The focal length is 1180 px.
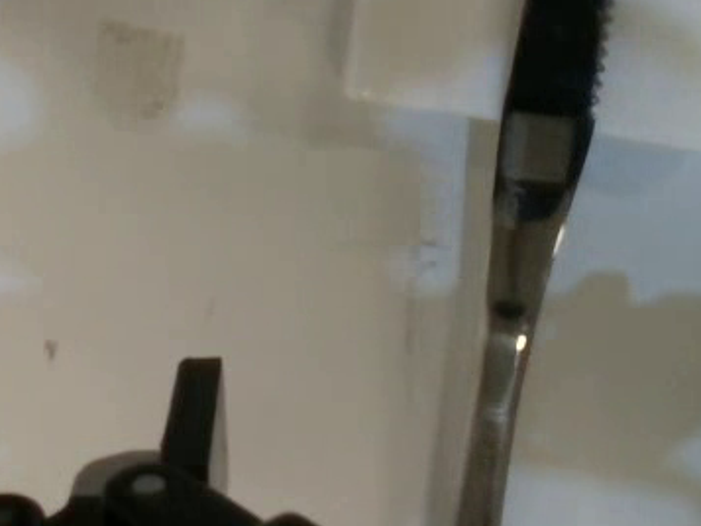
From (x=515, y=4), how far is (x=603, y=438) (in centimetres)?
9.8

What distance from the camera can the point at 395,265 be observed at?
264 mm

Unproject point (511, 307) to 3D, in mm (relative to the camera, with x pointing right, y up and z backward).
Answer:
(35, -9, -261)

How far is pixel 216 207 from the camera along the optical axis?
0.265 m

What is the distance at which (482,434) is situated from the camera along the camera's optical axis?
0.269m

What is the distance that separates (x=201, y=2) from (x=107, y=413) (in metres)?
0.099

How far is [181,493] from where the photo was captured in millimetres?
125

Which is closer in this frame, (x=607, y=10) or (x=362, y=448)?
(x=607, y=10)

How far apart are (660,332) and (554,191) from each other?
0.041 m

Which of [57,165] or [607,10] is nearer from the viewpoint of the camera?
[607,10]

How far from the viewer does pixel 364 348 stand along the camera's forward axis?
10.62 inches

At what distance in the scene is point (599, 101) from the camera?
0.781 ft

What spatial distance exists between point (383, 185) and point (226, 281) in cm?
4.2

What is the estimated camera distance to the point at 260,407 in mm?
276

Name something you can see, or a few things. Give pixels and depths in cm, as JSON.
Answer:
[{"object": "knife", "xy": [542, 205], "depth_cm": 25.0}, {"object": "small white block", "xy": [423, 57], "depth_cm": 23.9}]

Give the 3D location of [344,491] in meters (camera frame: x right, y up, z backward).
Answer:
(-0.002, -0.053, -0.279)

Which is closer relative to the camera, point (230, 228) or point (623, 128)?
point (623, 128)

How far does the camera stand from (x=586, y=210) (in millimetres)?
257
